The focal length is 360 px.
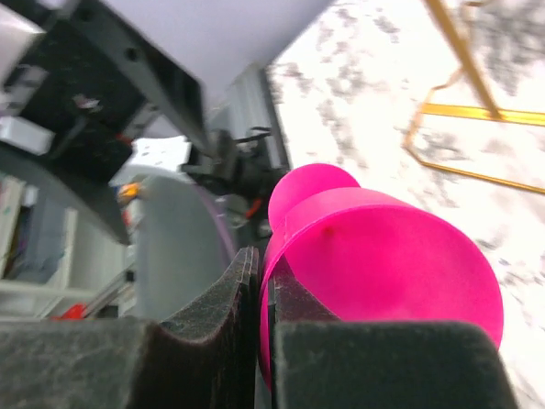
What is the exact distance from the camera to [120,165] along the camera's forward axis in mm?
307

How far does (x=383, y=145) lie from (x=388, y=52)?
145mm

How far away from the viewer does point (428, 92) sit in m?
0.447

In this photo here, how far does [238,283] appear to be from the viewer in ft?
0.330

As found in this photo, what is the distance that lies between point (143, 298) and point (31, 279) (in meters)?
1.422

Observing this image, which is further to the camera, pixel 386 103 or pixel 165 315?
pixel 165 315

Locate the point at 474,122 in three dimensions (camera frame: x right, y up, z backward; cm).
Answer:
(22.5, 9.1, -39.5)

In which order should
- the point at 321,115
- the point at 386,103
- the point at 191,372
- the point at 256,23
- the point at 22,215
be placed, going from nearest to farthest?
the point at 191,372, the point at 386,103, the point at 321,115, the point at 256,23, the point at 22,215

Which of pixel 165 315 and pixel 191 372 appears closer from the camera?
pixel 191 372

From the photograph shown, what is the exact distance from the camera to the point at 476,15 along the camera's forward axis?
0.429m

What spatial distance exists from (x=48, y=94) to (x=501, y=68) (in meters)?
0.437

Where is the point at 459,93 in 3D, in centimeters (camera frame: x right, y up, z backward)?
(21.9, 13.1, -41.8)

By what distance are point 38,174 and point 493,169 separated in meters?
0.414

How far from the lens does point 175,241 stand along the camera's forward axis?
0.800 metres

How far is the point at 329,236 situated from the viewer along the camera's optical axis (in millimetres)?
168

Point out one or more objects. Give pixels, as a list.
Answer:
- glass [385,253]

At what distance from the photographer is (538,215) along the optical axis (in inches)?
12.91

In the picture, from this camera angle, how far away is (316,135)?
573mm
